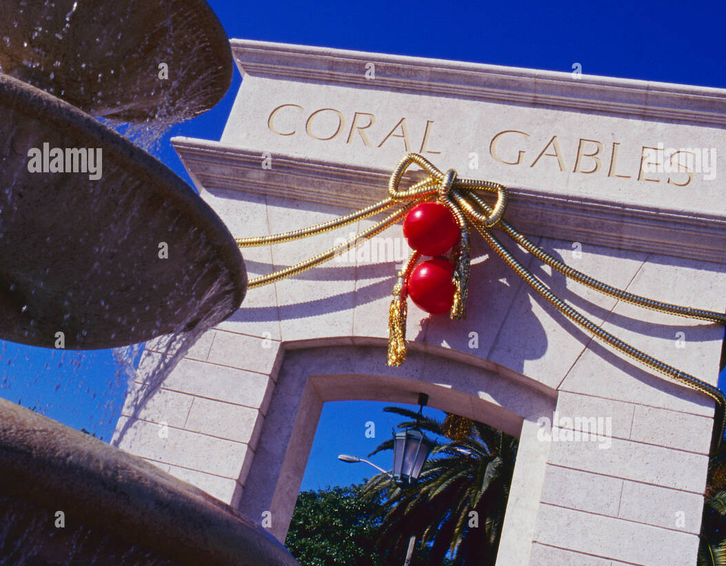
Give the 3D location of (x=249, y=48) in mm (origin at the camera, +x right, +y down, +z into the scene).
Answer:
(-1376, -2837, 9515)

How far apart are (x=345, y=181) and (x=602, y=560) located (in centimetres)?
443

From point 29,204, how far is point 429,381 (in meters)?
5.31

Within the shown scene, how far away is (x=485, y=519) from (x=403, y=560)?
153 inches

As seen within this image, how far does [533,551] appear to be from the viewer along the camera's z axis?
6720 mm

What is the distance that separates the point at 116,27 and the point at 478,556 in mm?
16160

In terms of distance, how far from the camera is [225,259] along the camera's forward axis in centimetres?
349

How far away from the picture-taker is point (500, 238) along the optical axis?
8080mm

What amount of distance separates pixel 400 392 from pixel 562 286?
2051mm

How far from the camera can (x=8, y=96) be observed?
284cm

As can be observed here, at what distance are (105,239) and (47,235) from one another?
0.73ft

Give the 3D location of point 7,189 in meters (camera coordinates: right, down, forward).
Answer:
(-1.37, -0.36, 3.05)

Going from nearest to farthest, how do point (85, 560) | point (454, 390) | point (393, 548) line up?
point (85, 560)
point (454, 390)
point (393, 548)

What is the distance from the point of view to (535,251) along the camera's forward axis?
303 inches

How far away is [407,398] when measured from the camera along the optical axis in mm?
8496

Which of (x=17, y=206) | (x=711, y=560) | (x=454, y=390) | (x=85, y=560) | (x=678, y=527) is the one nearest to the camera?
(x=85, y=560)

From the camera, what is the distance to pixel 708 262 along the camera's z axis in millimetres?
7638

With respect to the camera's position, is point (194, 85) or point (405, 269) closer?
point (194, 85)

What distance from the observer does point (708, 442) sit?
694cm

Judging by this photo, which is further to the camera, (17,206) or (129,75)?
(129,75)

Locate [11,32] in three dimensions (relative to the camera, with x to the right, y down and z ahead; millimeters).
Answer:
(-1823, -1301, 4089)

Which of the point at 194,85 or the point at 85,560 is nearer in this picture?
the point at 85,560

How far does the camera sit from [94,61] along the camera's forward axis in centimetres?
426
